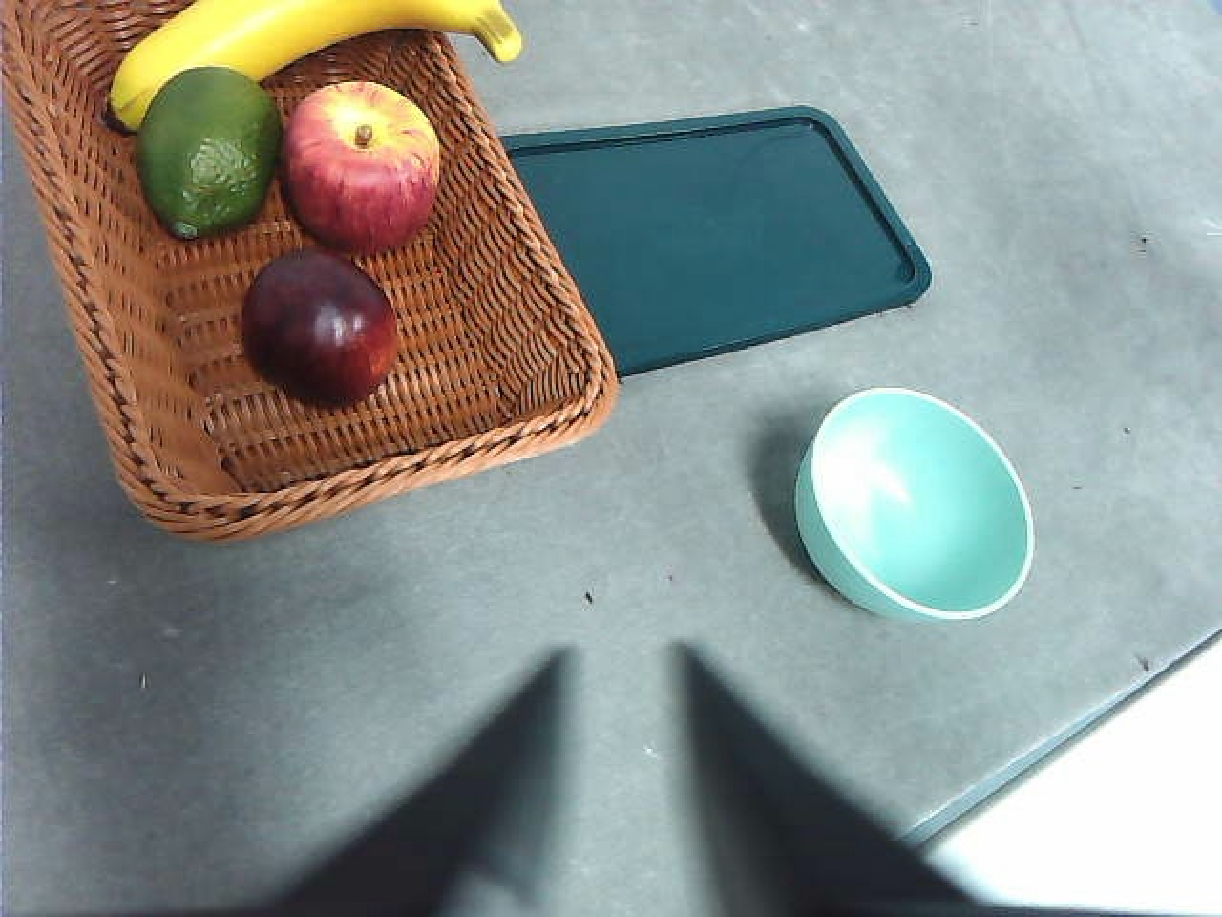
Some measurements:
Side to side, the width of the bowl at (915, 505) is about 11.9 centimeters.
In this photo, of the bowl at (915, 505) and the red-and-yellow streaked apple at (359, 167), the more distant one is the bowl.
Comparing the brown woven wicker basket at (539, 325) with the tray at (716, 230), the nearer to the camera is the brown woven wicker basket.
